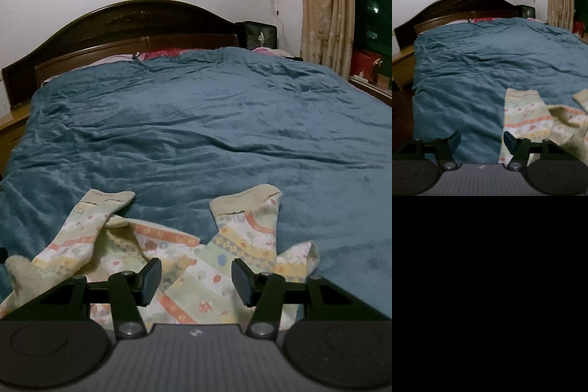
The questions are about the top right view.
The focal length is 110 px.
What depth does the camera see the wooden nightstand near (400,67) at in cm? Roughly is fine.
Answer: The wooden nightstand near (400,67) sits about 106 cm away.
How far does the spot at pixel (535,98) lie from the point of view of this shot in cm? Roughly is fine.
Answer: It's about 29 cm away.
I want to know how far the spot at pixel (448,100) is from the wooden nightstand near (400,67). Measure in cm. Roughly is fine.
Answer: Best guess: 131 cm.
